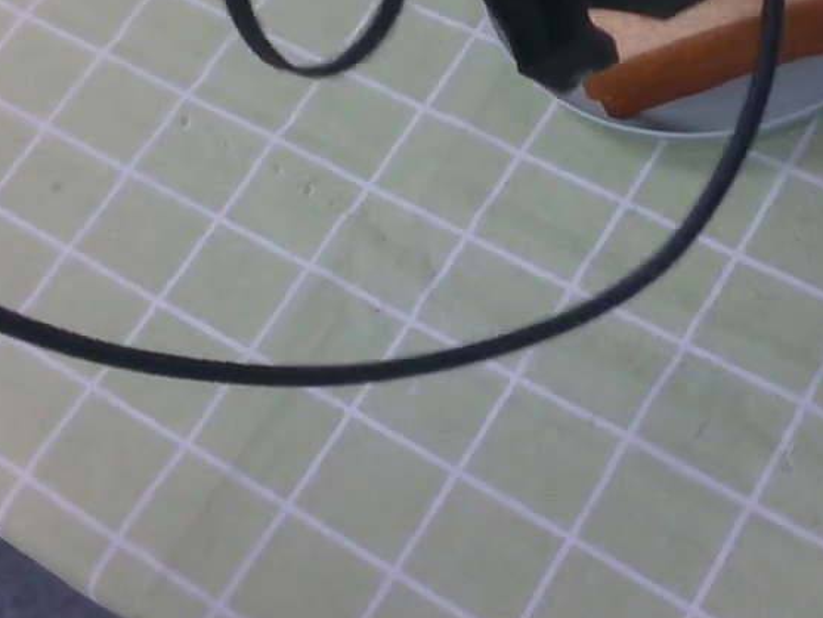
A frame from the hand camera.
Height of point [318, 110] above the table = 0.0 cm
